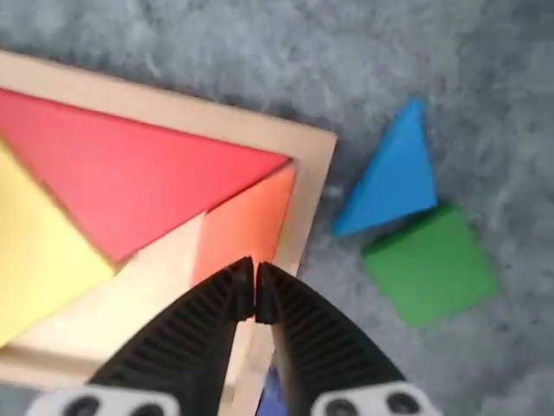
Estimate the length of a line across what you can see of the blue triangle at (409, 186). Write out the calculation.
True span ≈ 2.4 cm
Edges: (370, 163), (437, 203)
Span in pixels = √((437 - 370)² + (203 - 163)²) = 78 px
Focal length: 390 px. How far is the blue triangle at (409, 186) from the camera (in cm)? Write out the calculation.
Distance = focal length · true span / span in pixels = 390 · 2.4 / 78 = 12.0 cm
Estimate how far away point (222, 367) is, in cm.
9.7
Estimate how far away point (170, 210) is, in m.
0.125
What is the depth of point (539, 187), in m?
0.128
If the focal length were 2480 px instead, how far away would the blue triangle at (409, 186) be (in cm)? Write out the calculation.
Distance = focal length · true span / span in pixels = 2480 · 2.4 / 78 = 76.3 cm
